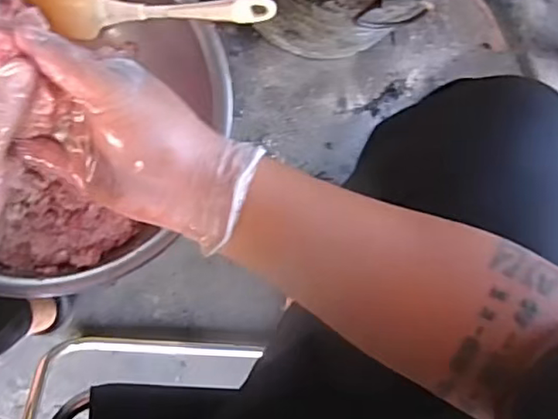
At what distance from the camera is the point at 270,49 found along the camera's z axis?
0.882 meters

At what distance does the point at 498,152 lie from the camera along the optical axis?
445 millimetres

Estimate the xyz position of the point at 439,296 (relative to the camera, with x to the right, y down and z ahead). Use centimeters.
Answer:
(8.6, 4.7, 33.2)

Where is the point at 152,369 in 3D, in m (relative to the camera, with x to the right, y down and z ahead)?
(-0.180, 0.227, 0.835)

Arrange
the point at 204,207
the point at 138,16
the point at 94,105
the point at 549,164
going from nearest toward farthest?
the point at 94,105 → the point at 204,207 → the point at 549,164 → the point at 138,16

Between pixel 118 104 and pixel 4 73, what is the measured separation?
6.3 cm

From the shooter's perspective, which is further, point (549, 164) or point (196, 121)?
point (549, 164)

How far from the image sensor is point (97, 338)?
827mm

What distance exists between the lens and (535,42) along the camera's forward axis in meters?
0.833

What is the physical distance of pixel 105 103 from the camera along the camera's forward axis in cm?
31.5

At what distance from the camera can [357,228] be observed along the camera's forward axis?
34.5 centimetres

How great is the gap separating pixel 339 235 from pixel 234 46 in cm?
58.0

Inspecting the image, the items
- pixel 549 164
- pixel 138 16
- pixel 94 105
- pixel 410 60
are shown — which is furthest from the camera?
pixel 410 60

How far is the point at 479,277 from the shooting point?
32.6 cm

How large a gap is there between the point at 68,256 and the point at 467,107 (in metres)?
0.338

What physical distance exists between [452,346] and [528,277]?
0.179 ft

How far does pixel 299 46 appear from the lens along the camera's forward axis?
0.840 m

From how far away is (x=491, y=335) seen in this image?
0.322 metres

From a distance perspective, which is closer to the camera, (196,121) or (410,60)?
(196,121)

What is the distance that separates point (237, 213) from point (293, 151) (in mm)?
560

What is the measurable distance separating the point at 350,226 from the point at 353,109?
22.90 inches

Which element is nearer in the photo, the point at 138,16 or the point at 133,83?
the point at 133,83

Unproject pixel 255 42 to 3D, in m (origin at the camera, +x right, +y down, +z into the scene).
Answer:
(-0.036, -0.247, 0.877)
